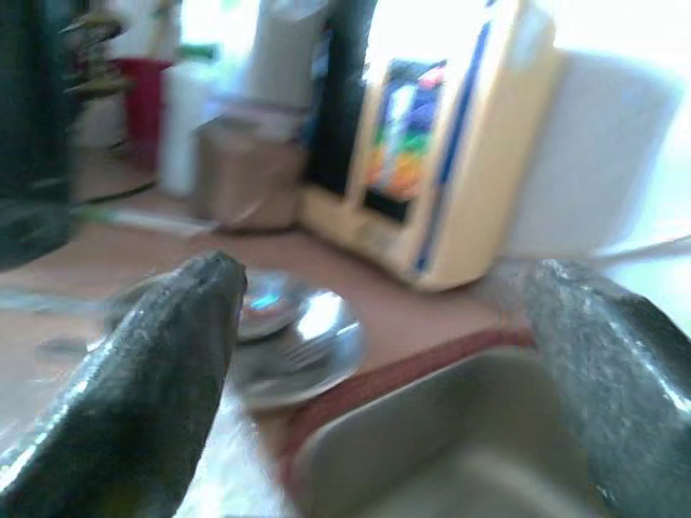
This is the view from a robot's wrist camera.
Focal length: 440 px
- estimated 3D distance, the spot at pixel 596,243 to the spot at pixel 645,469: 45.8 cm.
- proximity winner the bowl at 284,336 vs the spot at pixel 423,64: The bowl at 284,336.
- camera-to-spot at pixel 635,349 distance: 6.5 cm.
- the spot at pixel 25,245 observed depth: 38.1 cm.
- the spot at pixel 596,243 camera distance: 45.9 cm.
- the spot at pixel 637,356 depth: 6.5 cm.
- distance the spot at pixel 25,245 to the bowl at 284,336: 25.4 cm.
